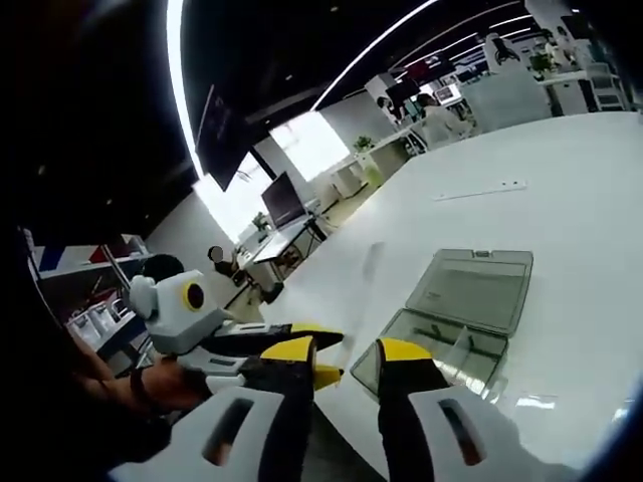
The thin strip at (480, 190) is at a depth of 448mm.
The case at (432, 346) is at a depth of 241mm.
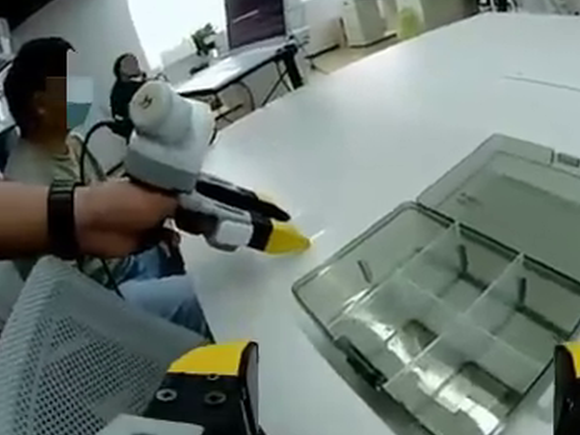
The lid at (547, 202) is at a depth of 208mm.
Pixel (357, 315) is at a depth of 204mm.
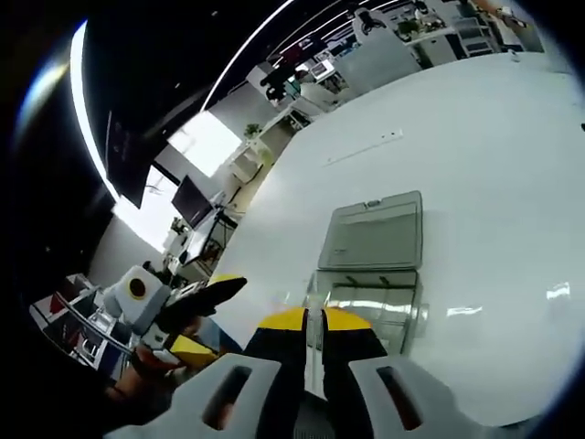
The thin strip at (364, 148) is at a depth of 512mm.
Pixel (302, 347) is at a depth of 66mm.
